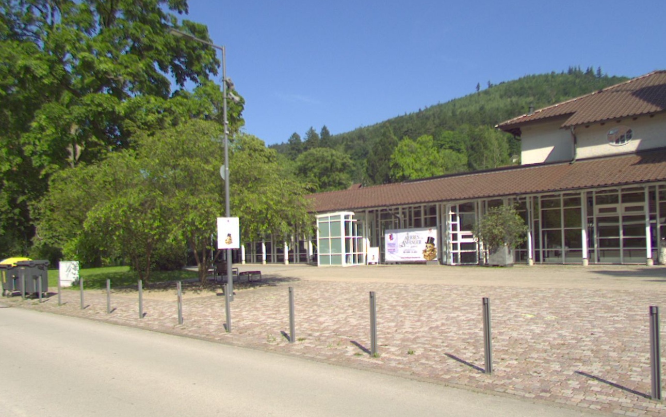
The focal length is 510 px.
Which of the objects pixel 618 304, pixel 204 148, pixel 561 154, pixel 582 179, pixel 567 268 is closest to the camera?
pixel 618 304

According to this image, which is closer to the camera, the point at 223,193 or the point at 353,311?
the point at 353,311

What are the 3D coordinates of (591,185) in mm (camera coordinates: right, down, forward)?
(10709, -900, 21724)

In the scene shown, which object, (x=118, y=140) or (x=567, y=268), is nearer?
(x=567, y=268)

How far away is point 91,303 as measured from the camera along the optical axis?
16.7m

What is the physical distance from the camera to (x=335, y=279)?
2159cm

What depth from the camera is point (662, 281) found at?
14454 millimetres

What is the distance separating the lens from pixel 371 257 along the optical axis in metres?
29.8

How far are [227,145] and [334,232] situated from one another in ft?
42.8

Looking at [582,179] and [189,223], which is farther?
[582,179]

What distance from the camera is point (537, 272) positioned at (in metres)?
20.4

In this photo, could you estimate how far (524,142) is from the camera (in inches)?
1272

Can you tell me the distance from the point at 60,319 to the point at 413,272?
15.1 m

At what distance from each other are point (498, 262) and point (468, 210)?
19.3 feet

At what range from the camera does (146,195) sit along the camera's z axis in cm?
1600

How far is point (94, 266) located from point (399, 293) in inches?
988

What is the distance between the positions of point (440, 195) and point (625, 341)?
67.3 feet

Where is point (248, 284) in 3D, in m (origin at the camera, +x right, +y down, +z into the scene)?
(-3.40, 2.98, 20.40)

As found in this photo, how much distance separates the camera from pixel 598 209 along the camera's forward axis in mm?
23321

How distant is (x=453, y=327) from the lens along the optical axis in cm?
920

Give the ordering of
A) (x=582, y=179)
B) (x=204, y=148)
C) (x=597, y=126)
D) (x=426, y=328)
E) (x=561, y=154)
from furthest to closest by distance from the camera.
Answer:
(x=561, y=154), (x=597, y=126), (x=582, y=179), (x=204, y=148), (x=426, y=328)

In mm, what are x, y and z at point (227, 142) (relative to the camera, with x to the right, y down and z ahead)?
(-3560, -2142, 17386)

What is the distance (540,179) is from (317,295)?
49.8ft
